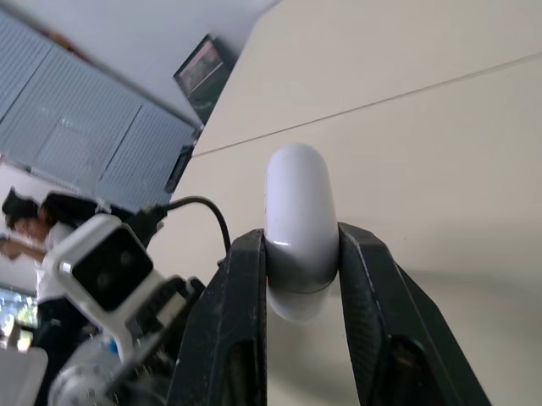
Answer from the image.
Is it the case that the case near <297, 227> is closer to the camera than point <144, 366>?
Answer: yep
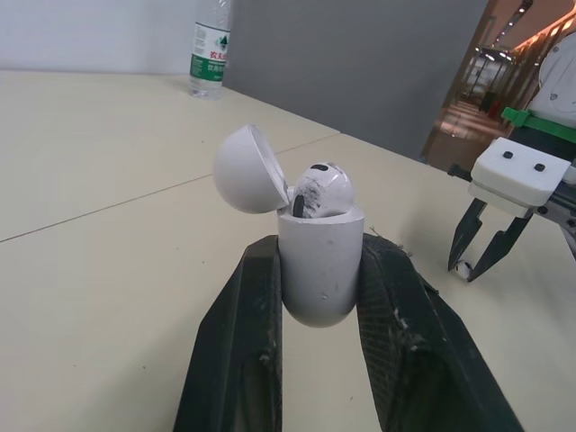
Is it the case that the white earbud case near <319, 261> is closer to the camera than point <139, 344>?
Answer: yep
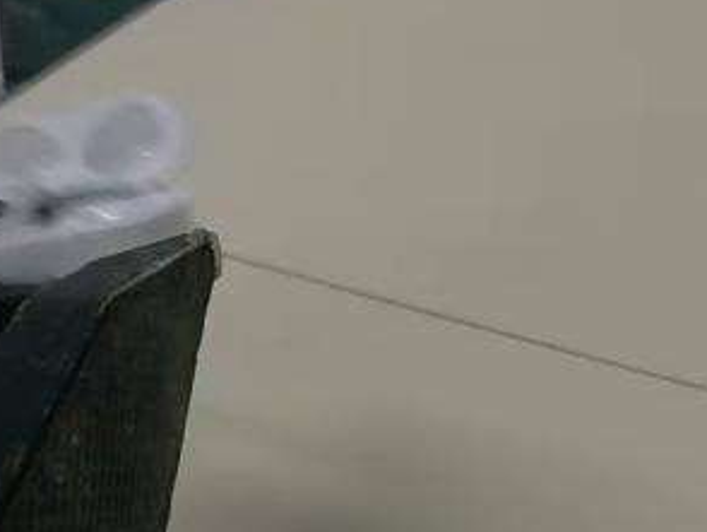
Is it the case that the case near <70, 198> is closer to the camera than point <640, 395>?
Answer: yep
